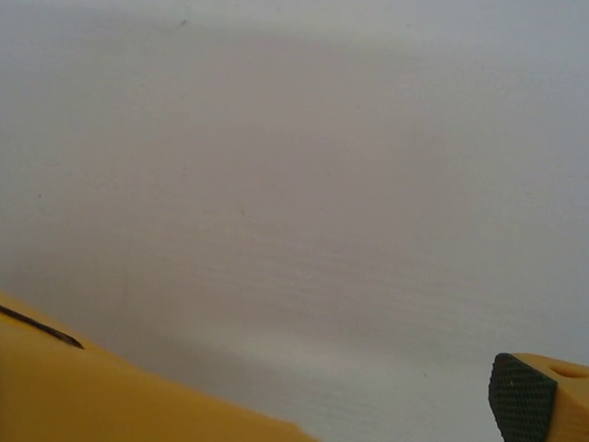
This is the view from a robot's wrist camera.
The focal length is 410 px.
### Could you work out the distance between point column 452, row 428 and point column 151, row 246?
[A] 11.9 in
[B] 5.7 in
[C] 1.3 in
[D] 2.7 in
B

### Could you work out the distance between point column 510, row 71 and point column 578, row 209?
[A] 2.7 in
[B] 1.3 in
A

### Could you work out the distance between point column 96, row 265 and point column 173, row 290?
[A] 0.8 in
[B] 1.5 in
B

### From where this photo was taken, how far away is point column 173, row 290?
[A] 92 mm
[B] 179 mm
B

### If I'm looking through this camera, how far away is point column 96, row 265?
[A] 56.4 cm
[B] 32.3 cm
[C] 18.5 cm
C

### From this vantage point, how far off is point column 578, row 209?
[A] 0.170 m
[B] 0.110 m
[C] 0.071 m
A

